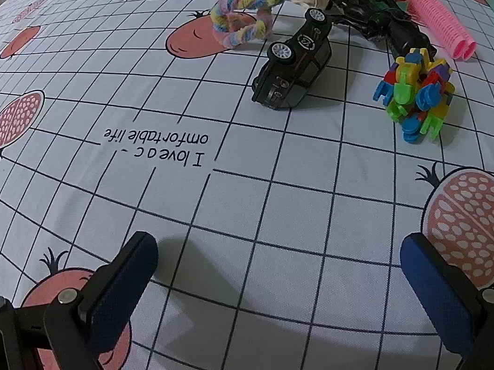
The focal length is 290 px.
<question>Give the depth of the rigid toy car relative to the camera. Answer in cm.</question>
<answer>about 13.5 cm</answer>
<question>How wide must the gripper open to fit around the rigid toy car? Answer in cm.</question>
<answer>about 3.0 cm</answer>
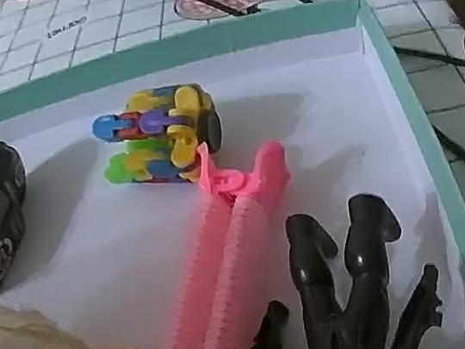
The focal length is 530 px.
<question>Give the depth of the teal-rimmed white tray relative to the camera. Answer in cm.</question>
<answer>about 15.4 cm</answer>
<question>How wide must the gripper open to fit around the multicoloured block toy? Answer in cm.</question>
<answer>about 4.7 cm</answer>
